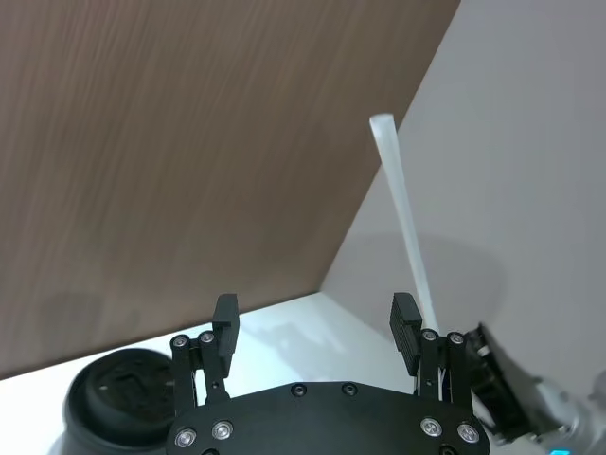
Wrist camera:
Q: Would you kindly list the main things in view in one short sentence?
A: In view are a black two-fingered gripper, a black round object, a long thin white straw-like stick, a white surface, a brown wood-grain panel and a pale wall.
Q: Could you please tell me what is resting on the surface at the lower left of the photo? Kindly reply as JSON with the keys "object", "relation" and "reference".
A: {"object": "black round object", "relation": "on", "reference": "white surface"}
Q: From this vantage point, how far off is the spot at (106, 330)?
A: 41.7cm
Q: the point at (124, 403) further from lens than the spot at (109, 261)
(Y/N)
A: N
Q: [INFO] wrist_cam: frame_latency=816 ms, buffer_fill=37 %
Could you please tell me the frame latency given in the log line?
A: 816 ms
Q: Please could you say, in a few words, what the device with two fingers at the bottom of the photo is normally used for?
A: Grasping and holding objects.
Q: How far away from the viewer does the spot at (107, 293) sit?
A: 39.3cm
